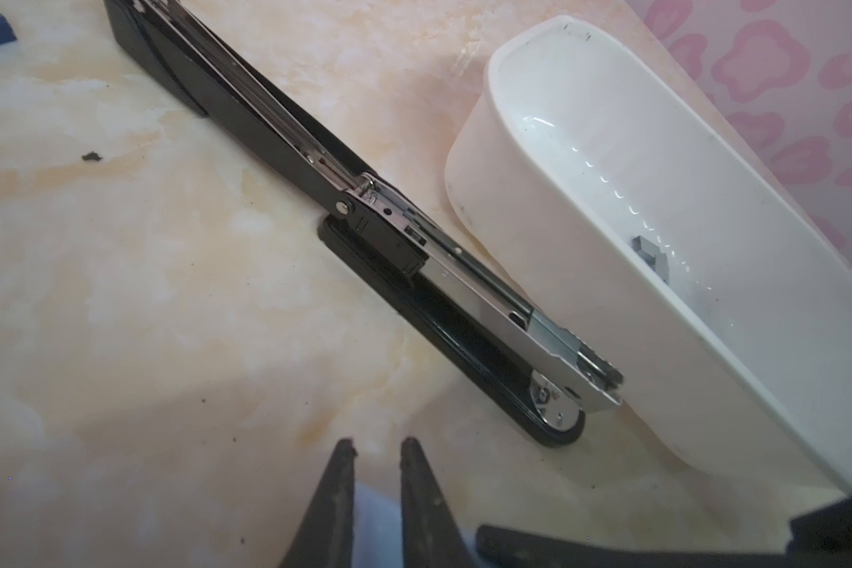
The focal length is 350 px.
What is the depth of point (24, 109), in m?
0.14
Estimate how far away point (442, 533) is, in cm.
6.3
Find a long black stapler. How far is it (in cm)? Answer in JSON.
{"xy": [524, 358], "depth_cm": 15.2}
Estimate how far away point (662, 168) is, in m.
0.24
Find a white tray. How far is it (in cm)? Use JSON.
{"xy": [753, 350], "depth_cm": 23.2}
